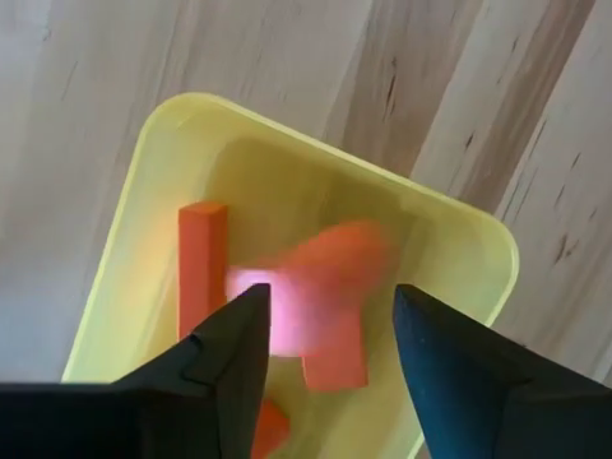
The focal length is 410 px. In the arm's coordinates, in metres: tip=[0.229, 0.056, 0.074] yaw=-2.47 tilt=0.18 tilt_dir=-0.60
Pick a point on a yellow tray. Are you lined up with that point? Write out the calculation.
Yellow tray: at (471, 242)
Where the gripper would land: (333, 244)
Error right in the picture ≈ 0.066 m
Error up in the picture ≈ -0.001 m
Picture right, in the arm's axes = (cos(yaw), sin(yaw)) = (cos(-2.47), sin(-2.47)) = (-0.783, -0.622)
Picture up, in the arm's axes = (-sin(yaw), cos(yaw)) = (0.622, -0.783)
Move = error right * picture right + error up * picture up = 0.066 * (-0.783, -0.622) + (-0.001) * (0.622, -0.783) = (-0.052, -0.040) m
New position = tip + move = (0.229, 0.056) + (-0.052, -0.040) = (0.177, 0.016) m
Distance to move = sqrt((-0.052)^2 + (-0.040)^2) = 0.066 m
Lined up (within 0.02 m)? 0.066 >= 0.02, so no
